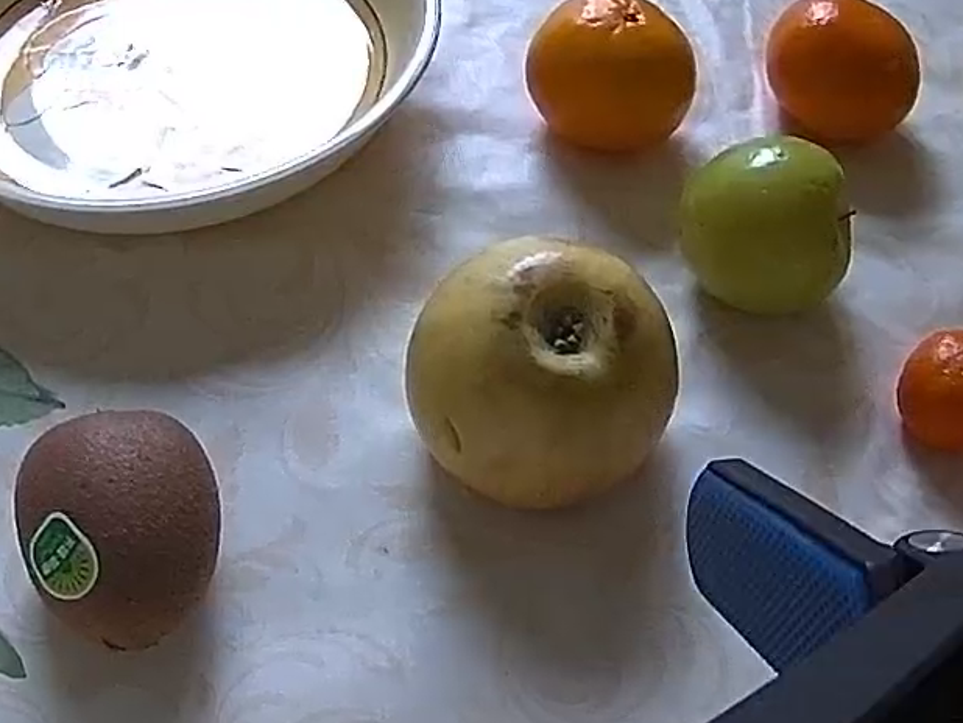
To place the big yellow pear at the kiwi, the robot would have to move it horizontally to the left in the image.
the on-screen vertical direction for getting the kiwi to the big yellow pear is up
